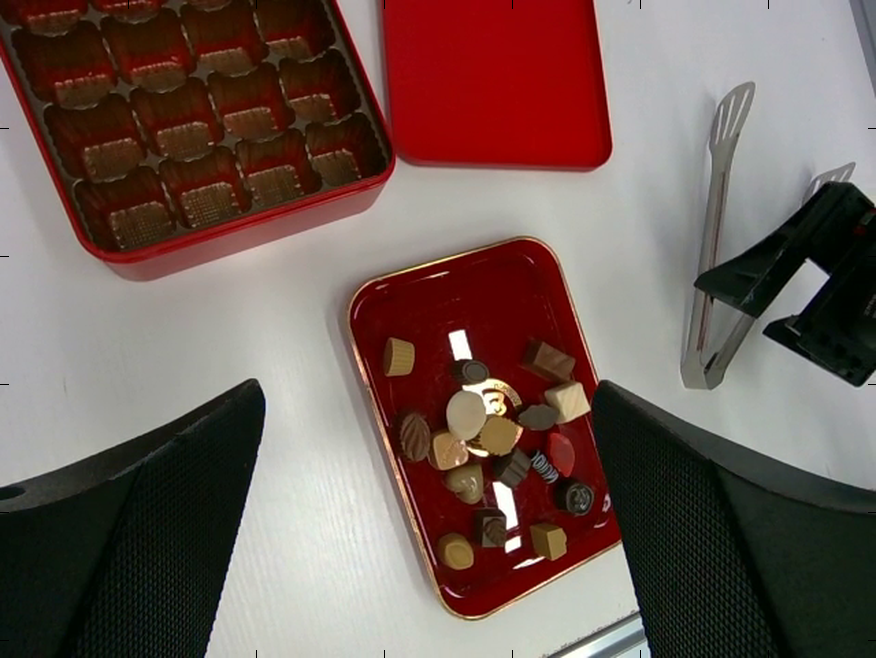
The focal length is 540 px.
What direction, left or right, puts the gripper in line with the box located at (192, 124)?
left
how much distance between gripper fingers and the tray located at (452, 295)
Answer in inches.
9.6
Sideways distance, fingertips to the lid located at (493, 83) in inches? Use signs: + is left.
-1.9
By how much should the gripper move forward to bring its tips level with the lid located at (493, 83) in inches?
13.1
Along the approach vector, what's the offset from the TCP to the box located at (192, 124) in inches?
9.3
